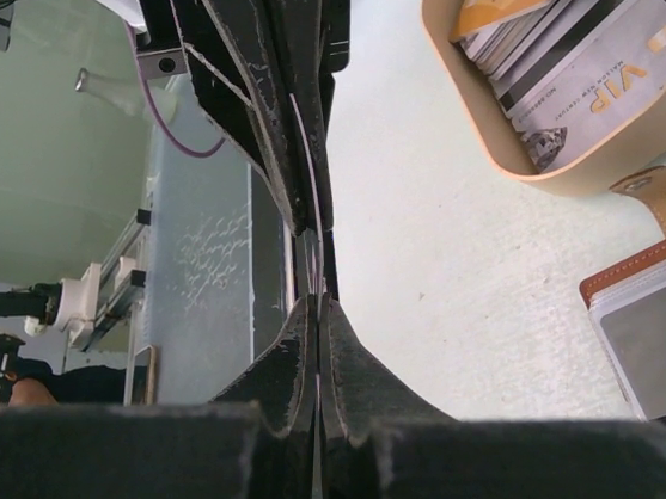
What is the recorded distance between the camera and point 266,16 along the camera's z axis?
13.7 centimetres

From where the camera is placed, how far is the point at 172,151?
2.996 feet

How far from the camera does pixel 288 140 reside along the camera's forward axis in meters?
0.138

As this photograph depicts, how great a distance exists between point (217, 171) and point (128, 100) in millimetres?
350

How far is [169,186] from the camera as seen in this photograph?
87.1 centimetres

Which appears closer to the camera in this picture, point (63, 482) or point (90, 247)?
point (63, 482)

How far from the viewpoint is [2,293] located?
1067 millimetres

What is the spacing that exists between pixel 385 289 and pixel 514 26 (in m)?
0.185

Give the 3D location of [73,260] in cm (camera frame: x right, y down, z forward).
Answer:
(-99.9, 4.3, 195.7)

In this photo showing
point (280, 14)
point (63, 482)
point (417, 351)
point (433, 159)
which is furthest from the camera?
point (433, 159)

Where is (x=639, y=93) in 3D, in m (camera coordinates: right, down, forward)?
(0.138, -0.070, 0.233)

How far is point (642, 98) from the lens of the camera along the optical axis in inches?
9.10

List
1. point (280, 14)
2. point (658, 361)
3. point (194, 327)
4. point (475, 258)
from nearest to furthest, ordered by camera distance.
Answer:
point (280, 14) → point (658, 361) → point (475, 258) → point (194, 327)

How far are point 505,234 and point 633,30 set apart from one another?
11.6 centimetres

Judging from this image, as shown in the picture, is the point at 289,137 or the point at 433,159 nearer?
the point at 289,137

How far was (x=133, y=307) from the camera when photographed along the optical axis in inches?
35.82

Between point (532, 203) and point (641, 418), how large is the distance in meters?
0.123

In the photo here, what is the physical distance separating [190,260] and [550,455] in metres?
0.710

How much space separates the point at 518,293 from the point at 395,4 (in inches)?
11.12

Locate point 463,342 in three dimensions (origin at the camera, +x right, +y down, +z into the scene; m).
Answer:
(0.076, 0.054, 0.304)

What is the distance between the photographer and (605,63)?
0.816ft

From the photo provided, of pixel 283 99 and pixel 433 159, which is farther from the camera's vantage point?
pixel 433 159

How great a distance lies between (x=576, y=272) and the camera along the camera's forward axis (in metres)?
0.255
